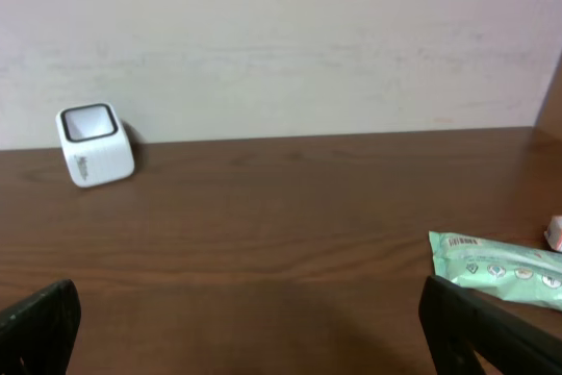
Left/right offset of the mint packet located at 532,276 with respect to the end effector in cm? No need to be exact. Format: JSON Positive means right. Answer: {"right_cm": 24}
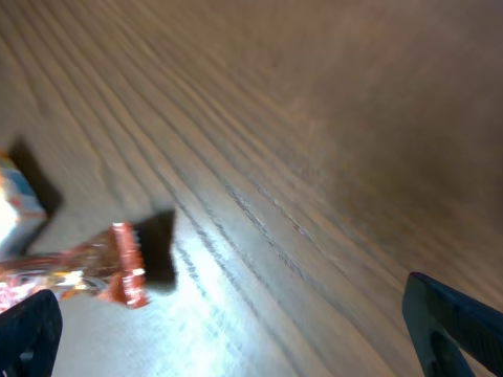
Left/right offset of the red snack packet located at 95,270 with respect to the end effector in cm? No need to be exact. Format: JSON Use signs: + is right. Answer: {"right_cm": -7}
